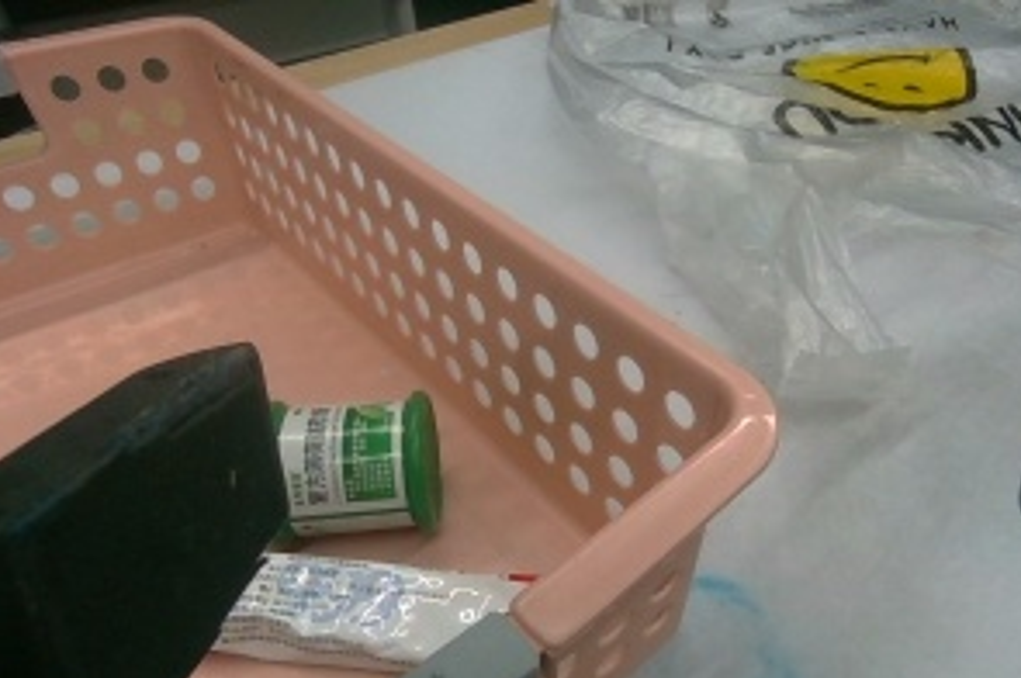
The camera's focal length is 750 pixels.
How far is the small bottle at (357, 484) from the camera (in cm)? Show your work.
Physical size ≈ 3.3 cm
Edges: (353, 407), (361, 531)
Size in pixels = √((361 - 353)² + (531 - 407)²) = 124 px
Distance from the camera = focal length · physical size / size in pixels = 750 · 3.3 / 124 = 20.0 cm
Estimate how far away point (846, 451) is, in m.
0.246
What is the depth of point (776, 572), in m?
0.213
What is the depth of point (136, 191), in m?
0.291
